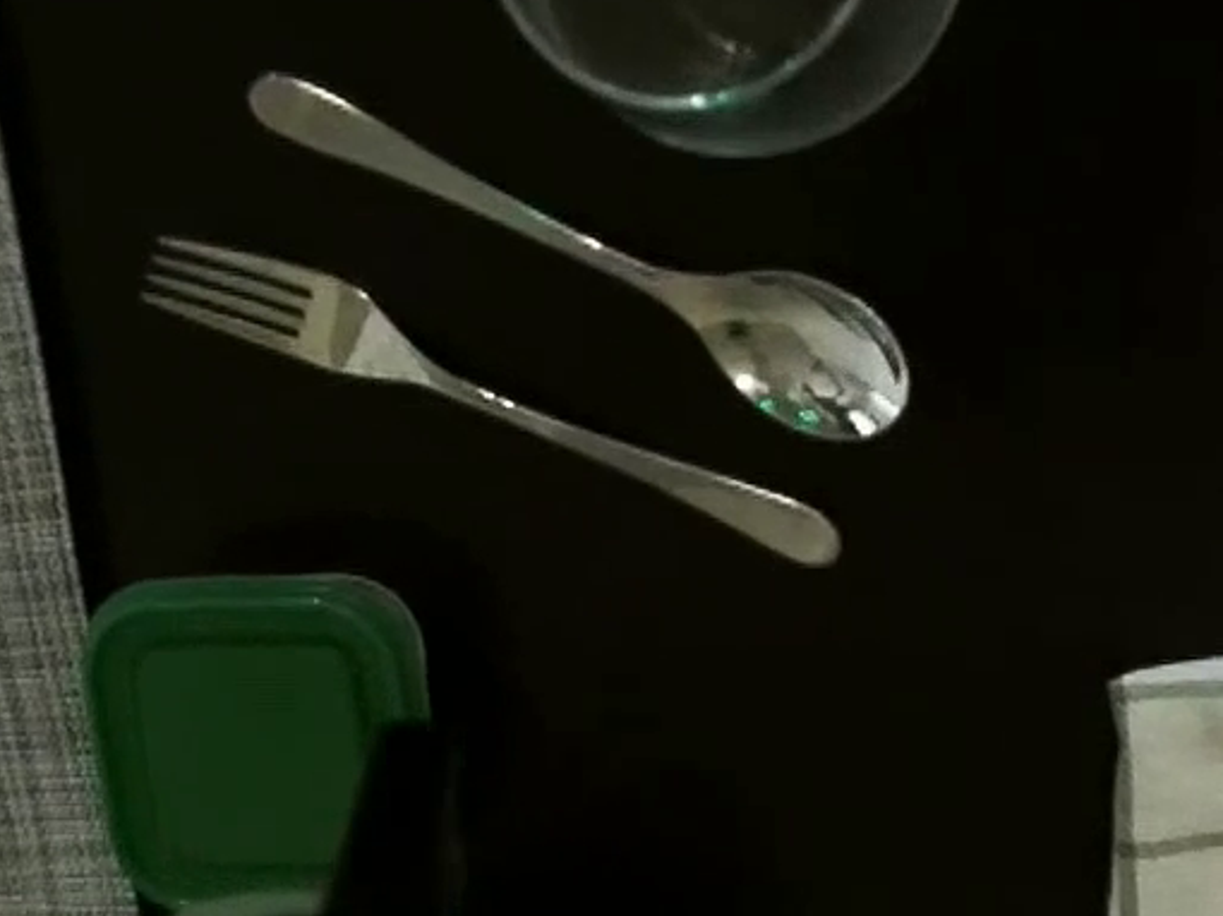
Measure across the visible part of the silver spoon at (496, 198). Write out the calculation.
True span ≈ 17.3 cm
Edges: (257, 79), (904, 403)
Span in the image = √((904 − 257)² + (403 − 79)²) = 724 px
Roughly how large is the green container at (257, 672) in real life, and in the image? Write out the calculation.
True span ≈ 8.0 cm
Edges: (243, 579), (284, 888)
Span in the image = √((284 − 243)² + (888 − 579)²) = 312 px
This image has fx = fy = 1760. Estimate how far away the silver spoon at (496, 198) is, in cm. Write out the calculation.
Distance from the camera = focal length × true span / span in the image = 1760 × 17.3 / 724 = 42.1 cm
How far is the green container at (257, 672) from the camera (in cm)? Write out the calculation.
Distance from the camera = focal length × true span / span in the image = 1760 × 8.0 / 312 = 45.1 cm
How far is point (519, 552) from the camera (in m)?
0.445
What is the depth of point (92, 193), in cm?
44.2
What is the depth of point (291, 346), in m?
0.440
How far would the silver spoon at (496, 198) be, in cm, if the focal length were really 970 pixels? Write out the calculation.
Distance from the camera = focal length × true span / span in the image = 970 × 17.3 / 724 = 23.2 cm
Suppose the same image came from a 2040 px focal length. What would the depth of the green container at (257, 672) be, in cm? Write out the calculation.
Distance from the camera = focal length × true span / span in the image = 2040 × 8.0 / 312 = 52.3 cm
